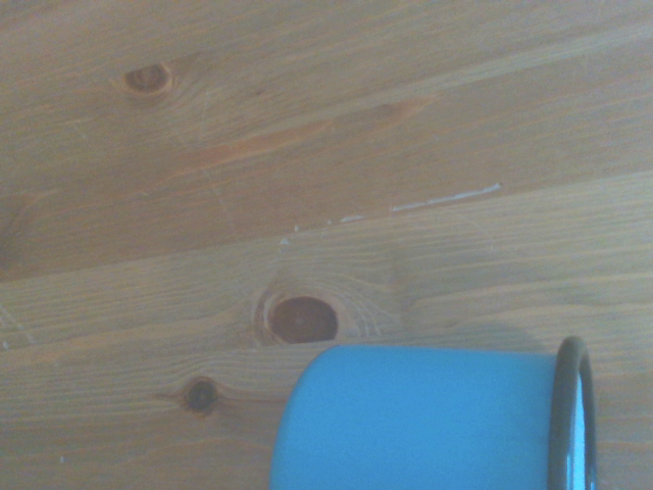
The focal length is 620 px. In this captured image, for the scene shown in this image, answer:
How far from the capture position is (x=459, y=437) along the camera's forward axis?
0.515ft

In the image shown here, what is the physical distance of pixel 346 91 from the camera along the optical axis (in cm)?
26.2

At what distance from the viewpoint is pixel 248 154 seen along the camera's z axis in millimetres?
277

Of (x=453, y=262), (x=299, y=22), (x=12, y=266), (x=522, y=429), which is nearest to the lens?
(x=522, y=429)

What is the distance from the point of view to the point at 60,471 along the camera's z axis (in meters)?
0.299

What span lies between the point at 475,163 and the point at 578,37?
58 millimetres

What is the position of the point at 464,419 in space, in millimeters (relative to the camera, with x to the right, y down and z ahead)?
(35, 45, 160)

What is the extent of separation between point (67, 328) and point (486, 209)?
207 mm

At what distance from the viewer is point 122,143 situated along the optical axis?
0.305 metres

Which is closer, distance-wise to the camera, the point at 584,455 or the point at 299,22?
the point at 584,455

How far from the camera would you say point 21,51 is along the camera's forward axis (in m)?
0.337

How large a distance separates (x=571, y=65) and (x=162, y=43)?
187mm

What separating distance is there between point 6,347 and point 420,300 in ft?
0.713

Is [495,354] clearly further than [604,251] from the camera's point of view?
No

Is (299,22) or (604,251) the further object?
(299,22)

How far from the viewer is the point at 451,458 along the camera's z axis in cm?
15.4

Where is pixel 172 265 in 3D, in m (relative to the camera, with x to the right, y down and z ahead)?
(-0.071, 0.010, 0.286)

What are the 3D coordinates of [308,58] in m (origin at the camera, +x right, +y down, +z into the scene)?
(-0.008, -0.081, 0.271)

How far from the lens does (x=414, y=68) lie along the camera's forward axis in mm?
251

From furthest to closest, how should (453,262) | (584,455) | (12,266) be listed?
1. (12,266)
2. (453,262)
3. (584,455)

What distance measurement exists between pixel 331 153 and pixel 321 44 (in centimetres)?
4.9

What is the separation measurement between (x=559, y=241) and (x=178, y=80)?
0.187m

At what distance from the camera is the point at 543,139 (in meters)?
0.230
